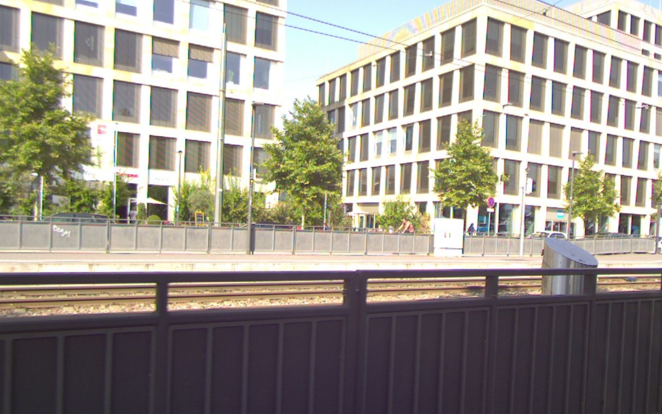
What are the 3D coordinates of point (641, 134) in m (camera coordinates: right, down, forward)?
(32.73, -7.36, 57.08)

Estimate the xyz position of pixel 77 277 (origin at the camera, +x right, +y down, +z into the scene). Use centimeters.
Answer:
(-516, 139, 1142)

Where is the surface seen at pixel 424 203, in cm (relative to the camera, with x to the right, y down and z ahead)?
(877, -32, 5128)

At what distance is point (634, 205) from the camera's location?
5679 cm

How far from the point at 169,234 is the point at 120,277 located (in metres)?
4.81

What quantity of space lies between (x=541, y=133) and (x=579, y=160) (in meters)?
7.20

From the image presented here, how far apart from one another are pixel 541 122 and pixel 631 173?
1431 centimetres

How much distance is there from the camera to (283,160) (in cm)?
3020

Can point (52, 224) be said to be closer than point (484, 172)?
Yes

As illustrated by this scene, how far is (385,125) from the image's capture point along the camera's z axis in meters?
58.2

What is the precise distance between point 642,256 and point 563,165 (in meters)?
32.3

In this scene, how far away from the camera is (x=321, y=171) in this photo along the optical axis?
98.5 feet

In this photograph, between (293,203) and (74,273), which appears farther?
(293,203)

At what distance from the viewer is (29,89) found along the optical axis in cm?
2450

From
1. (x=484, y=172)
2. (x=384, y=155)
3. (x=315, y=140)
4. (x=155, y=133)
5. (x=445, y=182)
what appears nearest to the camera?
(x=315, y=140)

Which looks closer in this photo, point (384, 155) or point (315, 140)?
point (315, 140)

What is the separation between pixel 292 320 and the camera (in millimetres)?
5325

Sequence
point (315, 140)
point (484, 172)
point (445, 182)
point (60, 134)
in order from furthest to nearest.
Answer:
point (445, 182) → point (484, 172) → point (315, 140) → point (60, 134)

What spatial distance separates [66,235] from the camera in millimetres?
15273

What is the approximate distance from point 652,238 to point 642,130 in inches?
1356

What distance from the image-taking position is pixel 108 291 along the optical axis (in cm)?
952

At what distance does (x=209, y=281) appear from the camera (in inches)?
466

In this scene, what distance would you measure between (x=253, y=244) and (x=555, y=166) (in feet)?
135
